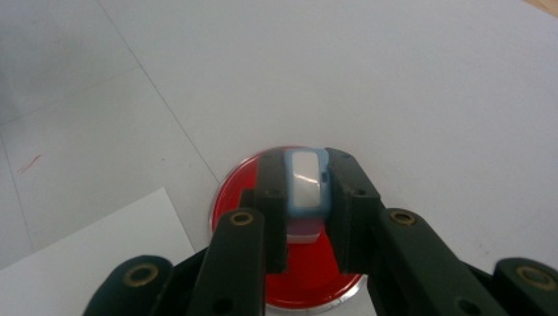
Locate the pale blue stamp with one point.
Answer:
(304, 188)
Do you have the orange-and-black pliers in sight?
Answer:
no
